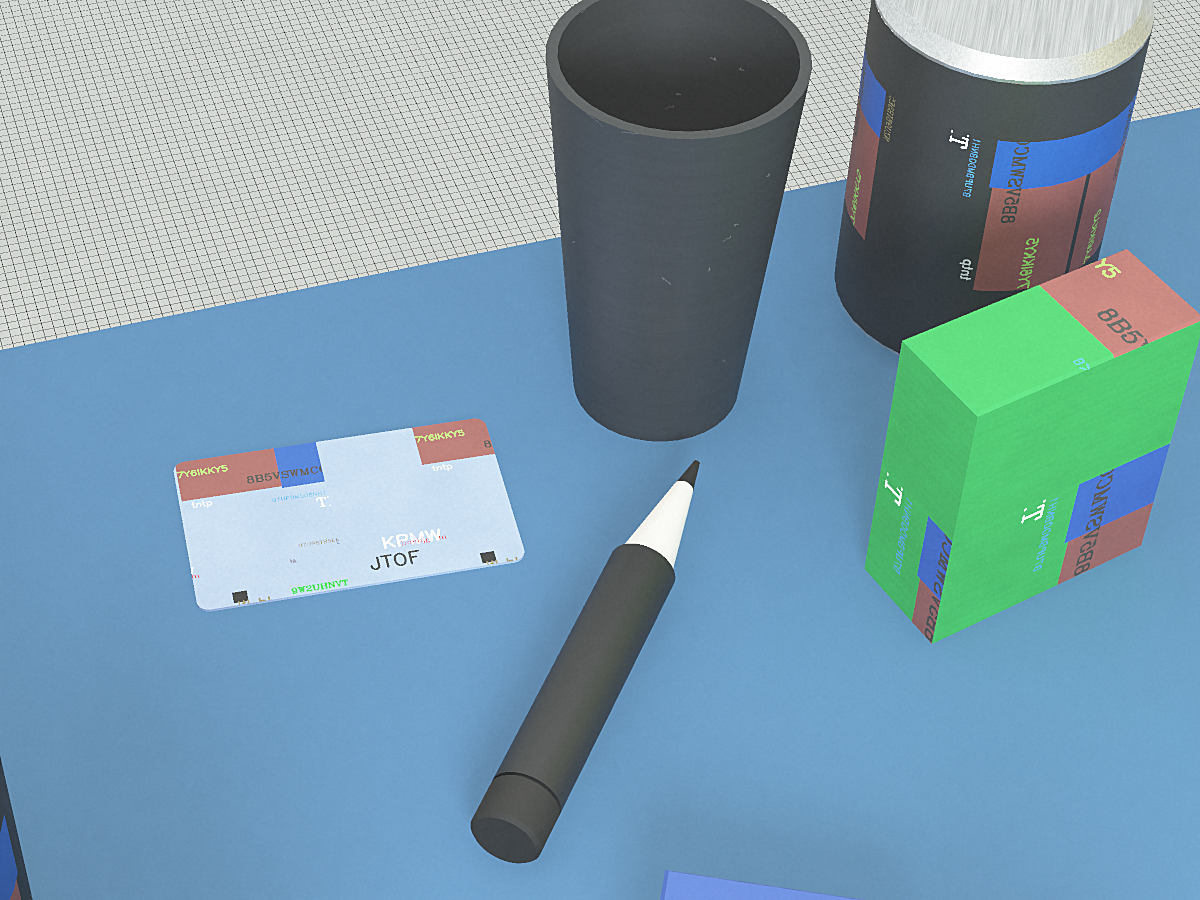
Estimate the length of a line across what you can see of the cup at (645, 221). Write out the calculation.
Physical size ≈ 5.6 cm
Endpoints: (559, 221), (777, 221)
Apparent size = 777 - 559 = 218 px
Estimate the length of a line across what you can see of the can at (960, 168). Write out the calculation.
Physical size ≈ 7.2 cm
Endpoints: (850, 154), (1113, 189)
Apparent size = √((1113 - 850)² + (189 - 154)²) = 265 px
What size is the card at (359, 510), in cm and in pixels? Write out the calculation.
Physical size ≈ 8.6 cm
Endpoints: (185, 538), (504, 487)
Apparent size = √((504 - 185)² + (538 - 487)²) = 323 px
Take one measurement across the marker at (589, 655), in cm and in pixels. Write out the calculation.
Physical size ≈ 1.7 cm
Endpoints: (564, 643), (628, 674)
Apparent size = √((628 - 564)² + (674 - 643)²) = 71 px
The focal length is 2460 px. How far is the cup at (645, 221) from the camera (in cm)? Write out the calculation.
Depth = focal length × physical size / apparent size = 2460 × 5.6 / 218 = 63.2 cm
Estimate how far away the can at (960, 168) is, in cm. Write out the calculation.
Depth = focal length × physical size / apparent size = 2460 × 7.2 / 265 = 66.8 cm
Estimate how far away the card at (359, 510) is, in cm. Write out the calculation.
Depth = focal length × physical size / apparent size = 2460 × 8.6 / 323 = 65.5 cm
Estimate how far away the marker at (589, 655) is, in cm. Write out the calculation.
Depth = focal length × physical size / apparent size = 2460 × 1.7 / 71 = 58.9 cm
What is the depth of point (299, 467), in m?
0.666
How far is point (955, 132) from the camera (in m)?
0.640
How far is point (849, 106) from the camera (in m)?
2.084
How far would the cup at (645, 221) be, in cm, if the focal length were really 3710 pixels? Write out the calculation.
Depth = focal length × physical size / apparent size = 3710 × 5.6 / 218 = 95.3 cm
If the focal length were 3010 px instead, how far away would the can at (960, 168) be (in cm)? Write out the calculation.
Depth = focal length × physical size / apparent size = 3010 × 7.2 / 265 = 81.8 cm
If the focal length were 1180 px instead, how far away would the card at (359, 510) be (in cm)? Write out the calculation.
Depth = focal length × physical size / apparent size = 1180 × 8.6 / 323 = 31.4 cm
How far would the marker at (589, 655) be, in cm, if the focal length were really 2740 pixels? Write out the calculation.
Depth = focal length × physical size / apparent size = 2740 × 1.7 / 71 = 65.6 cm
